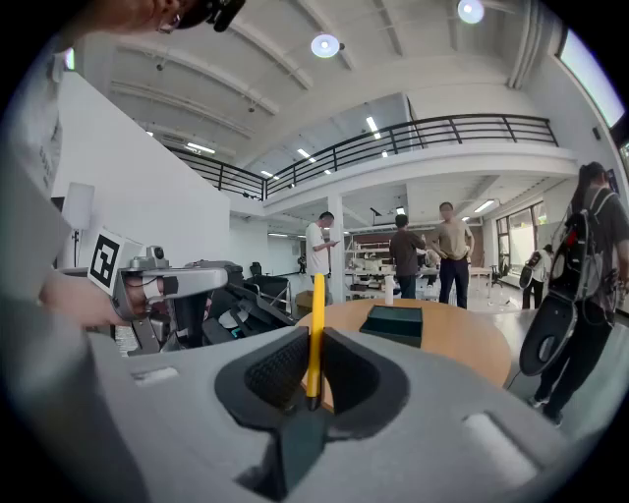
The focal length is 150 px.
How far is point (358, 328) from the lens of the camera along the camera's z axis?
0.651 m

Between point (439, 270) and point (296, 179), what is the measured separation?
412.2 centimetres

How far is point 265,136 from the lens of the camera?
4.148 m

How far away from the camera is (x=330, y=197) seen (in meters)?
2.902

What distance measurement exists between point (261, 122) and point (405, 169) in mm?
4992

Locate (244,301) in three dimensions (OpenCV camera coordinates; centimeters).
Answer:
(-40.0, 27.6, 75.6)

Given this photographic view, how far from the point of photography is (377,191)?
10.354 ft

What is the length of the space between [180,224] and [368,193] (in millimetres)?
3547

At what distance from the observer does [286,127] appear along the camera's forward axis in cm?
368.1

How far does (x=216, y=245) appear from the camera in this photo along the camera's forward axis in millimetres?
1760

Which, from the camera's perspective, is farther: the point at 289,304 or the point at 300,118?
the point at 300,118

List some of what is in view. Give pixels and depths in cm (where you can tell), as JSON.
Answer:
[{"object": "round wooden table", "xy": [461, 344]}, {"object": "dark lidded box", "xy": [393, 323], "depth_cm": 55.6}, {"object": "slim yellow utility knife", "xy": [314, 340]}]

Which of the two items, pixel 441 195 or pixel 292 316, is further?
pixel 441 195

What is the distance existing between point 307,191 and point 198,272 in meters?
3.337

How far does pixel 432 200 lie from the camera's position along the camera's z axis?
3.248 meters

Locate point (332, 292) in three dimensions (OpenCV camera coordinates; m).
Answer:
(0.333, 0.835, 2.957)

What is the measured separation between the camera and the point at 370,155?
2.639 meters

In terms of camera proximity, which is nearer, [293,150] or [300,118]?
[300,118]
